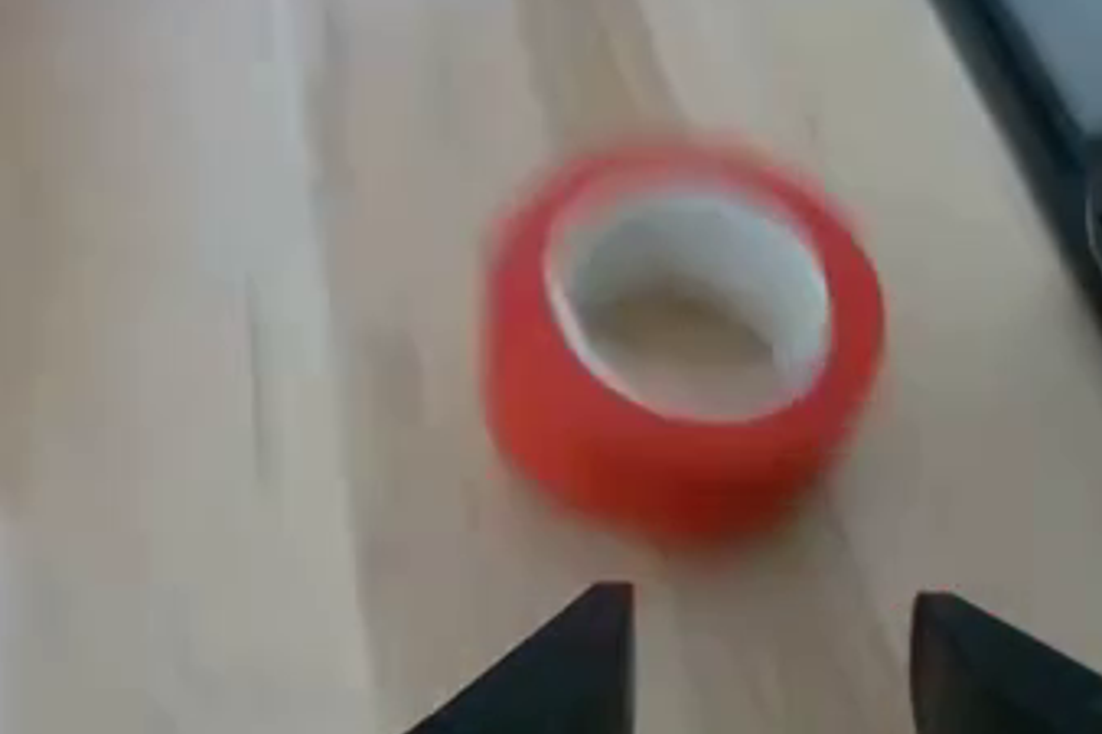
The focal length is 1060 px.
Operator: Depth of the red tape roll at pixel (x=679, y=213) from the viewer?
Robot: 17.0 cm
Operator: Could you tell me the width of the red tape roll at pixel (x=679, y=213)?
Robot: 5.9 cm
